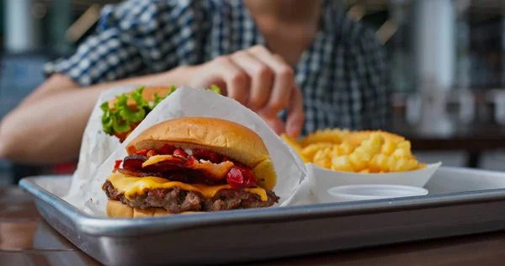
Given the white bowl of fries and the melted cheese slice at (161, 183), return the one closer to the camera.
melted cheese slice

How far would I have to move to get from the top bun at (212, 140) to the hamburger at (191, 171) in a straight line (centimetres)? Digits only.
2

Not the pixel distance, the real one: how far is the surface at (453, 202) from the beef patty at (191, 199) (centimetres)? Digits only.
15

Depth estimate for the hamburger at (191, 171), please. Measure in centimetres. Digits only.
51

the depth at the top bun at (212, 140) (centimetres)? Digits only.
51

how far behind the beef patty at (191, 199), depth-wise, is the surface at (375, 165) (centimetres)? Digits only.
14

does the camera sit more than 30 cm from the surface at (240, 191)
Write 1 for yes and 0 for no.
1

Given 100 cm, is the surface at (470, 211) nearer the camera than that? Write 1 for yes and 0 for no.
1

